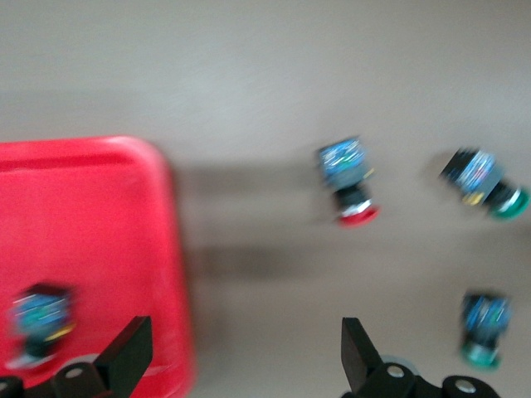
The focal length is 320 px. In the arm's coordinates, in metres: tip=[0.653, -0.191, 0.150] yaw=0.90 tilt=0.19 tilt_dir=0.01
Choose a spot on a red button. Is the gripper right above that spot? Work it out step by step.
Red button: at (352, 182)
Spot straight below the gripper: (238, 229)
Error right in the image ≈ 0.103 m
Error up in the image ≈ 0.047 m
Image right, in the arm's axes = (cos(yaw), sin(yaw)) = (cos(0.90), sin(0.90)) = (0.622, 0.783)
Image up, in the arm's axes = (-sin(yaw), cos(yaw)) = (-0.783, 0.622)
Move = error right × image right + error up × image up = 0.103 × (0.622, 0.783) + 0.047 × (-0.783, 0.622) = (0.027, 0.110) m
New position = tip + move = (0.653, -0.191) + (0.027, 0.110) = (0.680, -0.081) m
Distance to move = √(0.027² + 0.110²) = 0.113 m
Lined up (within 0.02 m)? 0.113 ≥ 0.02, so no
